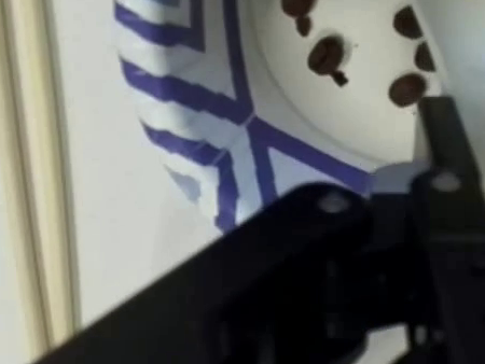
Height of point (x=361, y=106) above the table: 1.9 cm.
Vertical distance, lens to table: 19.4 cm.
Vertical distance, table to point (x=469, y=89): 2.3 cm.
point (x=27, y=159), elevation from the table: 0.0 cm.
